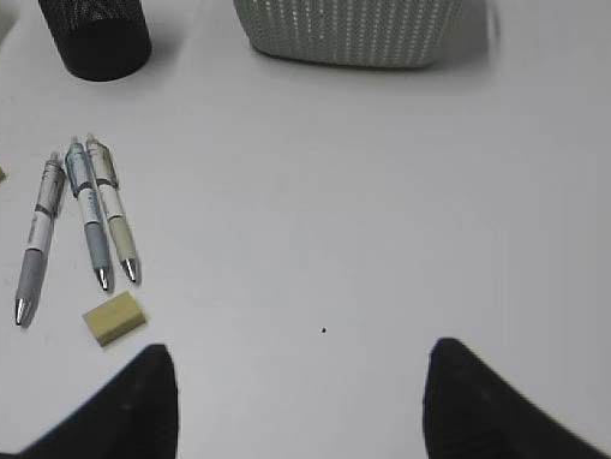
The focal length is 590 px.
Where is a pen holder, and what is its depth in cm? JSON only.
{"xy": [99, 36], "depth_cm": 44.9}
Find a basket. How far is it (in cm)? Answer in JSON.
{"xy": [345, 29], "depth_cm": 45.0}
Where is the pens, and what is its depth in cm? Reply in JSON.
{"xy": [90, 221], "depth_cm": 39.0}
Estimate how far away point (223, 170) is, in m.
0.423
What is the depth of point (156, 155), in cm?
43.1
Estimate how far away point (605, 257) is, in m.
0.376
